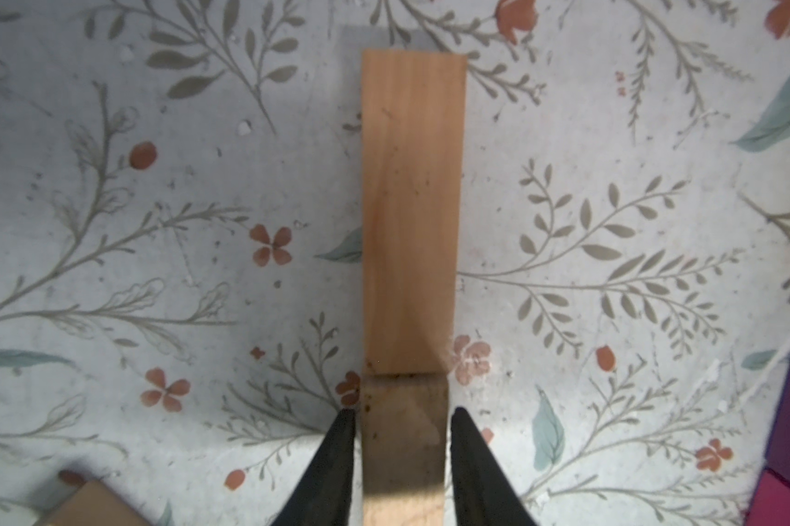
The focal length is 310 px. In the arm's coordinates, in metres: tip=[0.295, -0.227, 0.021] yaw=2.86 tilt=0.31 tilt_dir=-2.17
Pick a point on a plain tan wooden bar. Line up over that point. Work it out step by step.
Plain tan wooden bar: pixel (403, 456)
Where the gripper would land: (400, 423)
Error right in the picture: about 0.000 m
Error up in the picture: about -0.001 m
Picture right, in the arm's axes = (cos(yaw), sin(yaw)) = (cos(2.86), sin(2.86)) = (-0.961, 0.278)
Picture up, in the arm's axes = (-sin(yaw), cos(yaw)) = (-0.278, -0.961)
Move = error right * picture right + error up * picture up = 0.000 * (-0.961, 0.278) + (-0.001) * (-0.278, -0.961) = (0.000, 0.001) m
New position = tip + move = (0.295, -0.227) + (0.000, 0.001) = (0.295, -0.226) m
Distance to move = sqrt(0.000^2 + 0.001^2) = 0.001 m
Lined up already (within 0.02 m)? 0.001 < 0.02, so yes
